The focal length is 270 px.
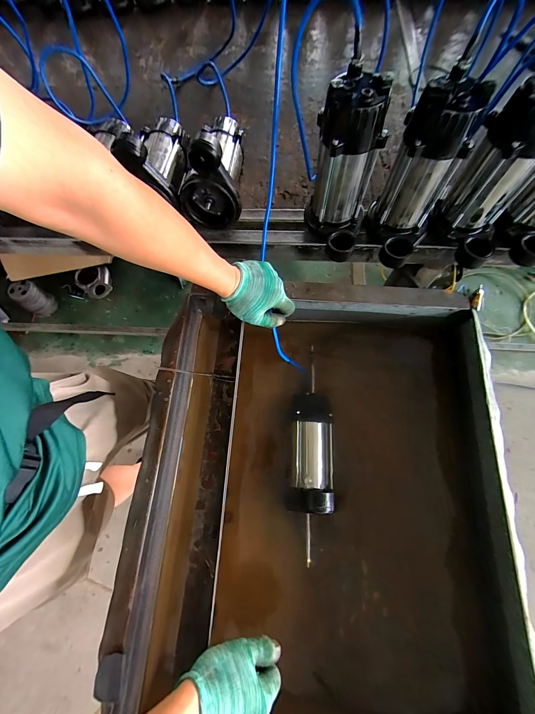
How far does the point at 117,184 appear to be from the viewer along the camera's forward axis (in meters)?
0.242

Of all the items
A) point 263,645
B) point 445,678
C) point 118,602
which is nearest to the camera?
point 263,645

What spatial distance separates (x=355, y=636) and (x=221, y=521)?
0.371 meters

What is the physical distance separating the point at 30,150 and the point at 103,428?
1.336 ft

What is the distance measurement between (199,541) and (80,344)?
130.2 cm

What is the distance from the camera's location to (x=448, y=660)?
0.452 meters

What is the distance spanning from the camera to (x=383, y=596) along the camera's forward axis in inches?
20.68

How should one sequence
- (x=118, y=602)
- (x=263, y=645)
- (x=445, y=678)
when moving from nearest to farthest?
(x=263, y=645) → (x=118, y=602) → (x=445, y=678)

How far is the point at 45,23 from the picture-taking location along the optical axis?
0.909m

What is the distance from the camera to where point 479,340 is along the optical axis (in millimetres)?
502

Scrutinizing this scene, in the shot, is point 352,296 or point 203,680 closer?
point 203,680

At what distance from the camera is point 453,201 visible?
20.87 inches

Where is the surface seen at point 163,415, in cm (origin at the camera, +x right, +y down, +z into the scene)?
(-18.1, 10.2, 47.3)

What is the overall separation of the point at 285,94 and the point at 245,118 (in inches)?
5.85

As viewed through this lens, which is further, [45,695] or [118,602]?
[45,695]

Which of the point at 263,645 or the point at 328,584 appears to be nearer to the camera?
the point at 263,645

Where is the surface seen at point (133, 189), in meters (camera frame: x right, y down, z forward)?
(-0.127, -0.159, 0.258)

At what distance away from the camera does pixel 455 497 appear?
51.5 centimetres

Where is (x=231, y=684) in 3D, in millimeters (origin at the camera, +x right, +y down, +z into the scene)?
(-41, 370, 307)

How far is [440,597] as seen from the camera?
49.0 centimetres

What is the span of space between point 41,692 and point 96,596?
0.290 metres

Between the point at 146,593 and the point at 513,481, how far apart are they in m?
1.398

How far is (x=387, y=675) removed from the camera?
473 millimetres
